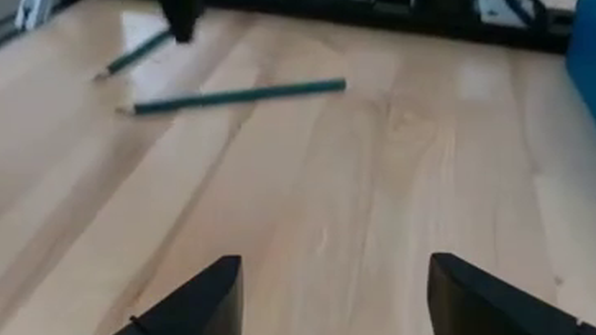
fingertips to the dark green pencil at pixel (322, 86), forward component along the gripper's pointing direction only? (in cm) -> Still 30.6 cm.
